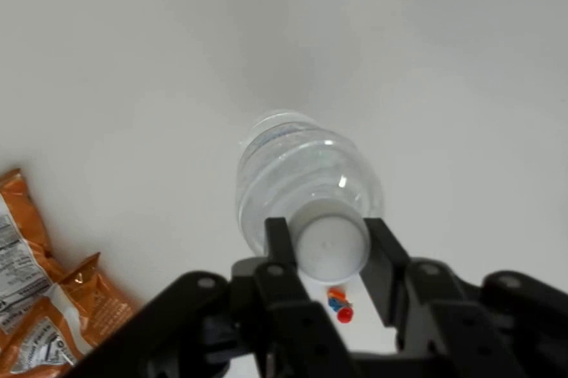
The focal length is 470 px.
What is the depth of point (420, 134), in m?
0.383
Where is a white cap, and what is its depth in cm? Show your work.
Position in the image: (327, 226)
Edge pixels: (321, 199), (341, 282)
Apparent size = √((341 − 321)² + (282 − 199)²) = 85 px
Actual size ≈ 2.8 cm
Depth = focal length × actual size ÷ apparent size = 470 × 2.8 ÷ 85 = 15.5 cm
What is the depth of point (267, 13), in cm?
36.3
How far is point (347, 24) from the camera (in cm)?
36.4
